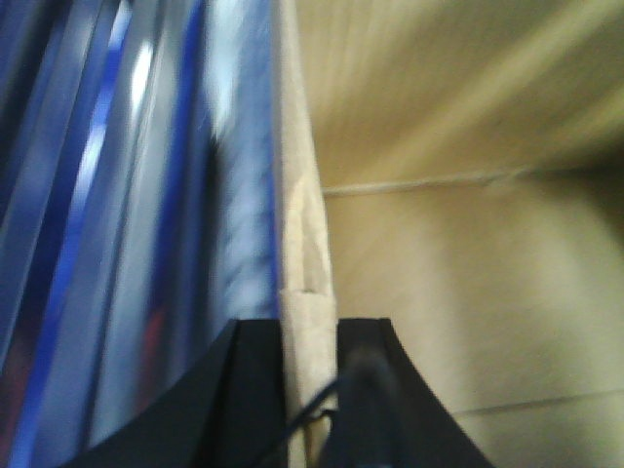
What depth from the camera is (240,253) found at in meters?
0.315

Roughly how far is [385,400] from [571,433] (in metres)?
0.261

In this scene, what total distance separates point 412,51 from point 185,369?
226mm

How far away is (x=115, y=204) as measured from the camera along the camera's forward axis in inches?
14.11

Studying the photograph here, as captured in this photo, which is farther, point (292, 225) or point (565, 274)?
point (565, 274)

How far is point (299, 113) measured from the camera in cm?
11.4

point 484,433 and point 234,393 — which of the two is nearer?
point 234,393

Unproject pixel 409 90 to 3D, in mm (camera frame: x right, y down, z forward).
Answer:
(61, -69, 270)

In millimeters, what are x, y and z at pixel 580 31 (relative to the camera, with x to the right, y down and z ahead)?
(141, -92, 243)

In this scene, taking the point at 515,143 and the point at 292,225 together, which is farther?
the point at 515,143

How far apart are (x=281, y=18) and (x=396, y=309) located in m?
0.206

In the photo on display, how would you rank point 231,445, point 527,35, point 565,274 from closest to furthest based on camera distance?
1. point 231,445
2. point 527,35
3. point 565,274

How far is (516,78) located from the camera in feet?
0.894

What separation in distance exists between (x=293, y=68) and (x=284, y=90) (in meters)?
0.011

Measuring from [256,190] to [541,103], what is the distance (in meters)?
0.184

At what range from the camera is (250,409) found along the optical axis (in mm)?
85

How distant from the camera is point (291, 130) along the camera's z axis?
112 mm

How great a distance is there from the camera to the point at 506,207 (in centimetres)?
34.9

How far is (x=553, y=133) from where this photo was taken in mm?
323

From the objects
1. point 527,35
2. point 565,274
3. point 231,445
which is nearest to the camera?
point 231,445

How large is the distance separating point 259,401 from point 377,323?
1.21 inches

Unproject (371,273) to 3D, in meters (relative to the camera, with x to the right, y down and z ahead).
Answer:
(0.047, 0.039, 0.314)

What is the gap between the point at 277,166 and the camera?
0.360 ft
